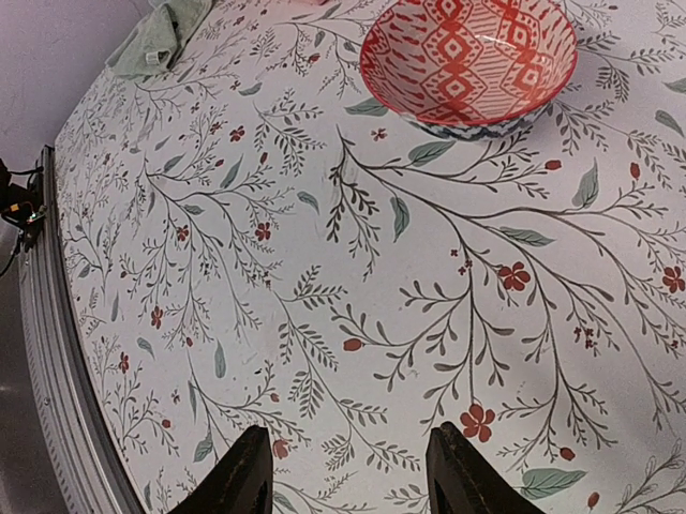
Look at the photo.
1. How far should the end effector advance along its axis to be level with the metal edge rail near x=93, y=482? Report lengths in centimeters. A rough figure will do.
8 centimeters
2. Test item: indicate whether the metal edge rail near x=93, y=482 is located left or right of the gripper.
left
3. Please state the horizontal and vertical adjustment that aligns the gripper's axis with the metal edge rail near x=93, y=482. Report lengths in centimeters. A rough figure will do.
left: 26 centimeters / down: 23 centimeters
